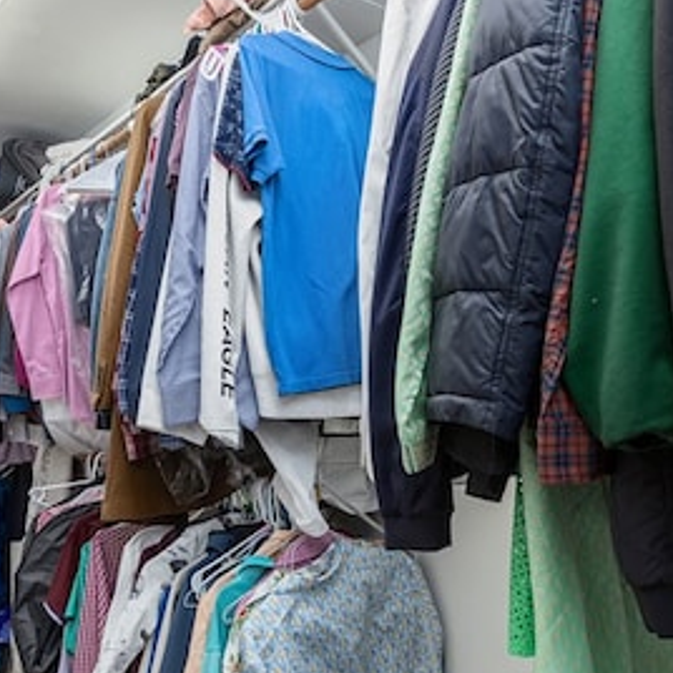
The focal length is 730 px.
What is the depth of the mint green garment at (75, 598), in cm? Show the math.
Endpoints: (86, 542), (66, 653)
Real size ≈ 29.9 cm
Apparent size = sqrt((86 - 66)^2 + (653 - 542)^2) = 113 px
Depth = focal length * real size / apparent size = 730 * 29.9 / 113 = 193.2 cm
